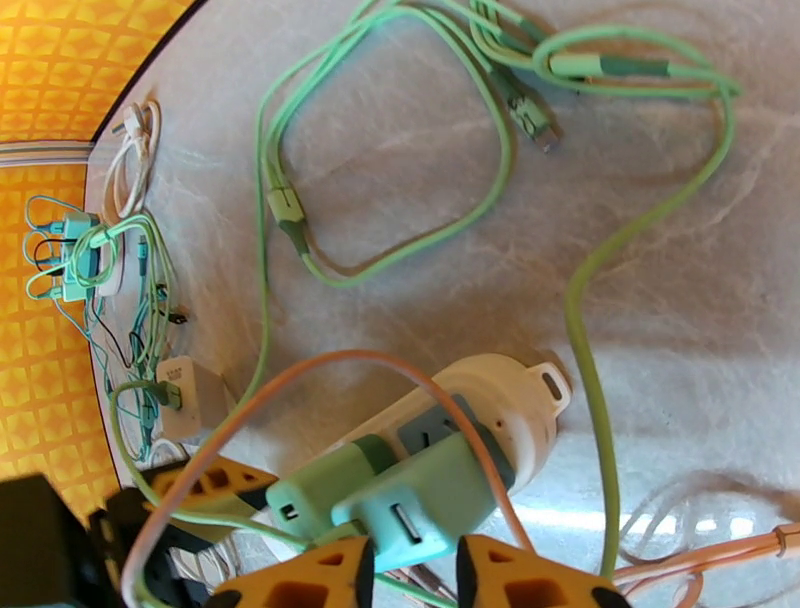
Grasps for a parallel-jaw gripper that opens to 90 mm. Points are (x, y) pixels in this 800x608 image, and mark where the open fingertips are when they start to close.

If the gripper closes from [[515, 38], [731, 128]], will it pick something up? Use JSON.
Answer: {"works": true}

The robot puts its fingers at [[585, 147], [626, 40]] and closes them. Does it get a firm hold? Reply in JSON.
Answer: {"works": true}

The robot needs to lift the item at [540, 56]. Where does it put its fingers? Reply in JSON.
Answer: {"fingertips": [[611, 131], [638, 56]]}

